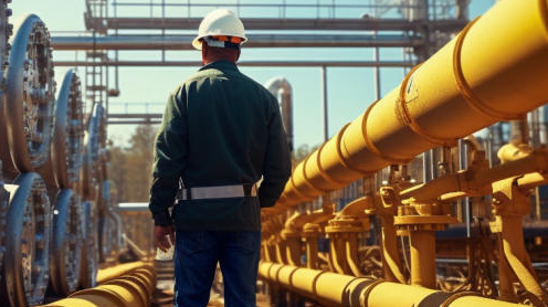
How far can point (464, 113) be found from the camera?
124 inches

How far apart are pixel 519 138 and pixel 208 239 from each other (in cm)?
136

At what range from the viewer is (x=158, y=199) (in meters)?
3.56

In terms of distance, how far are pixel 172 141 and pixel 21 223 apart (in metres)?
0.83

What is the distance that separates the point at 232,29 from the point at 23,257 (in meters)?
1.47

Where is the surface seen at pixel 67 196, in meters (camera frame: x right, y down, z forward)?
(-1.39, 0.29, 5.40)

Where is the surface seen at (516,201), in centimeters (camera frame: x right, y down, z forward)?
(104, 20, 368)

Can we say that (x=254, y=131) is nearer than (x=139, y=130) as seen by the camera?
Yes

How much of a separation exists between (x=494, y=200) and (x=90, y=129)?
6.27m

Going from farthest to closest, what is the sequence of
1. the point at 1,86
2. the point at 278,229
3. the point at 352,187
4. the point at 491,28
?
the point at 352,187, the point at 278,229, the point at 1,86, the point at 491,28

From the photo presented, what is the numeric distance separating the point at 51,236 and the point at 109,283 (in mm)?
544

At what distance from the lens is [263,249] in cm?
1169

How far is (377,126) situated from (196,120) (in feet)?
3.63

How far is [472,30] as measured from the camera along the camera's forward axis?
2837 millimetres

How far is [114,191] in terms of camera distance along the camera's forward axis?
65.7 ft

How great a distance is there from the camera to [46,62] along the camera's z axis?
471 centimetres

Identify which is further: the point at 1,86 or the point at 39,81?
the point at 39,81

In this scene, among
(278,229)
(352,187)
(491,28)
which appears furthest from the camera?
(352,187)

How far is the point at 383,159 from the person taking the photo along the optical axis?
4573 millimetres

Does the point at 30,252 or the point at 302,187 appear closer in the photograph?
the point at 30,252

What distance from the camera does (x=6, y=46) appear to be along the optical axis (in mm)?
3622

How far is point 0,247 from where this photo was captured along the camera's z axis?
338 centimetres

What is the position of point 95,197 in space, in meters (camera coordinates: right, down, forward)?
(-1.89, 0.47, 8.51)
